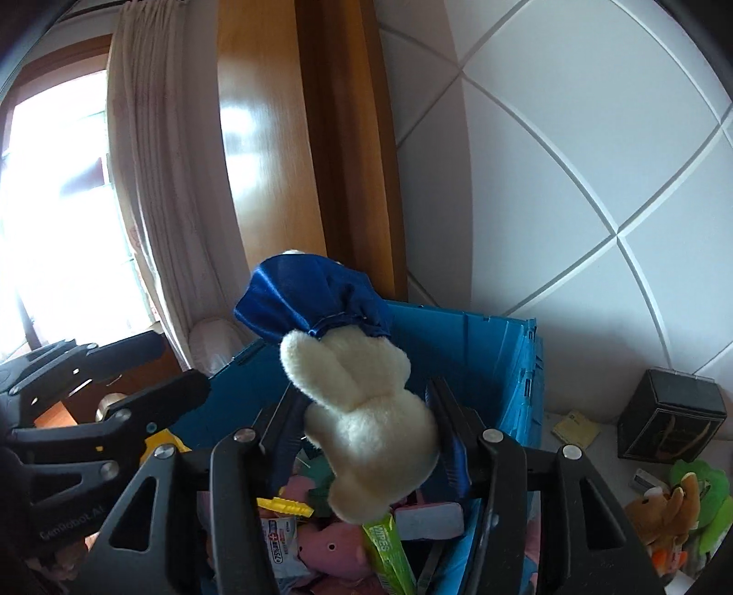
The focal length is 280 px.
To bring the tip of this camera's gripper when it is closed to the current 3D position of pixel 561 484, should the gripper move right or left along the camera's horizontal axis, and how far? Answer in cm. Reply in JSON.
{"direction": "right", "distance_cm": 5.0}

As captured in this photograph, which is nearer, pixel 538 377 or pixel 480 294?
pixel 538 377

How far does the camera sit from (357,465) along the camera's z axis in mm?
78

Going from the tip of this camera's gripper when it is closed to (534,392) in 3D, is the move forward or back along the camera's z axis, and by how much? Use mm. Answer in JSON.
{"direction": "forward", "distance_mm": 141}

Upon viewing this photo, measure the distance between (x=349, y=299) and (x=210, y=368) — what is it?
44.64 inches

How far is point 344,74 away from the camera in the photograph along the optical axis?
14.97 inches

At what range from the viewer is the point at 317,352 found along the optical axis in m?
0.088

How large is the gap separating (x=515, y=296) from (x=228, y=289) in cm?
119.9

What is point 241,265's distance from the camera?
1098mm

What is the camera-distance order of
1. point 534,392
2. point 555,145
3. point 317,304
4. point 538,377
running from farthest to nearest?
point 555,145 → point 538,377 → point 534,392 → point 317,304

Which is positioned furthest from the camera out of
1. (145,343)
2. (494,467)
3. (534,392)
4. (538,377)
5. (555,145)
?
(555,145)

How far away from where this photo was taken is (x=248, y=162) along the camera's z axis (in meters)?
0.545

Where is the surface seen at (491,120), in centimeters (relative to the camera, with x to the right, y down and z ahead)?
(22.8, -34.6, 39.0)

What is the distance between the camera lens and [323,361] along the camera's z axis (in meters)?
0.088

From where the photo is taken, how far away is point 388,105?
424 millimetres

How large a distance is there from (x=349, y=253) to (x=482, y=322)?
299 millimetres

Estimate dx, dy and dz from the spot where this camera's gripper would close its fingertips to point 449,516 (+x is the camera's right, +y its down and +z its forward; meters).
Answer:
(0.106, 0.227, 0.149)

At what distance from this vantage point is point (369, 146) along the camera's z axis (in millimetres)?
436

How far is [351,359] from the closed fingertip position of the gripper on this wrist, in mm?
41

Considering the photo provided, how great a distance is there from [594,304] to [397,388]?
0.555 m

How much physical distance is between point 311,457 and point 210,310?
1.033 m

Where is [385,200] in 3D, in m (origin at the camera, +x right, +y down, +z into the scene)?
(0.034, -0.196, 0.475)

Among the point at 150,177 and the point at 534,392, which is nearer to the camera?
the point at 534,392

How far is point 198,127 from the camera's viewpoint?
2.852 feet

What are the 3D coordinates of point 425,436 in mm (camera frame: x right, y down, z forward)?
(19, 41, 83)

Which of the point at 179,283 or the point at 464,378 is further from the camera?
the point at 179,283

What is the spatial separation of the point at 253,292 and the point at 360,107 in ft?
1.521
